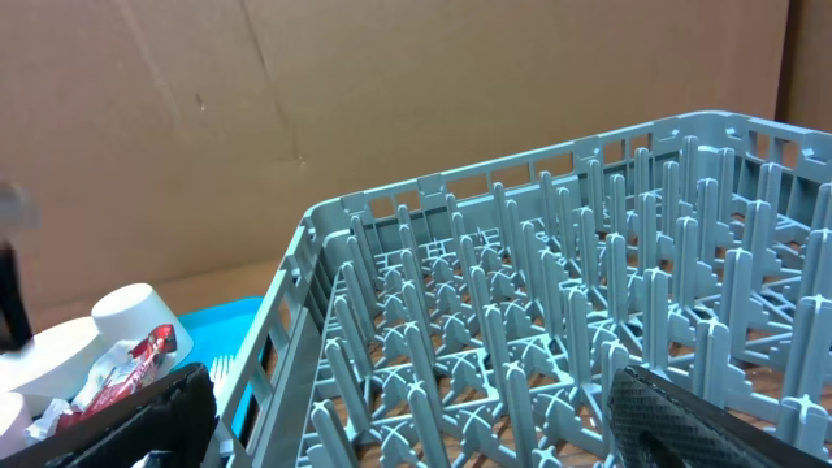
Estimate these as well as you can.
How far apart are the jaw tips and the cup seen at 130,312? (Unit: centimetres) 43
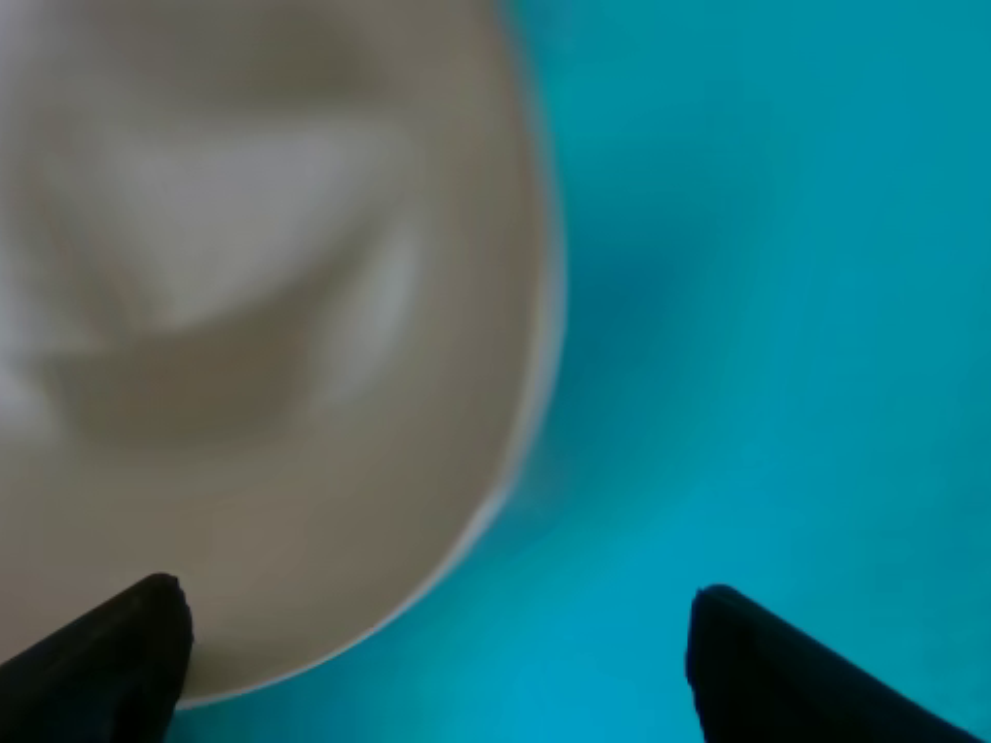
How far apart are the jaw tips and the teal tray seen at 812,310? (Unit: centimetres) 9
